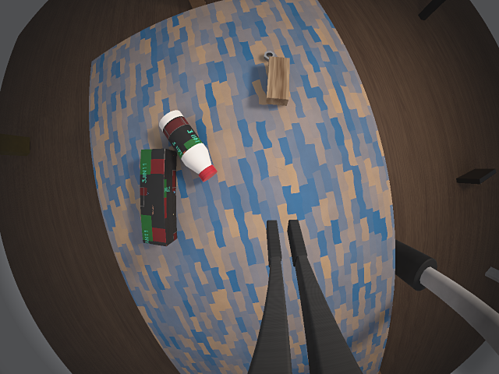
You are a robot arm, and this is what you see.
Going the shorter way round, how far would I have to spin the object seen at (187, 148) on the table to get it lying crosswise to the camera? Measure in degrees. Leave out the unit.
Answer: 53
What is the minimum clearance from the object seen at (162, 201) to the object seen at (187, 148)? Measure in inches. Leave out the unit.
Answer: 0.2
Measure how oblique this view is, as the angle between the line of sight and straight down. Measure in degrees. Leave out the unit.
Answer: 5
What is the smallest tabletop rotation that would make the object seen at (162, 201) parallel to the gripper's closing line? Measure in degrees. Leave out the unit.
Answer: 88
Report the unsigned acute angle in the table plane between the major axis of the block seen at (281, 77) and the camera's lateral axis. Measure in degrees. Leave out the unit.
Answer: 85
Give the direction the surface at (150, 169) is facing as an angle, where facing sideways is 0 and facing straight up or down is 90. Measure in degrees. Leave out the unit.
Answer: 90
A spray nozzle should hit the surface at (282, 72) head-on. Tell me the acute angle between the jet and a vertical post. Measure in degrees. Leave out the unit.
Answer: 0
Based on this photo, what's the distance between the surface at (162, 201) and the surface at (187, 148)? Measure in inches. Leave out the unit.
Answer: 3.8
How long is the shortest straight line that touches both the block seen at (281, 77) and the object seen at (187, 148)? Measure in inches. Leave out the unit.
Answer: 5.1
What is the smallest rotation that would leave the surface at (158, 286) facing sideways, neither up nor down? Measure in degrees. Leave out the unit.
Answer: 90
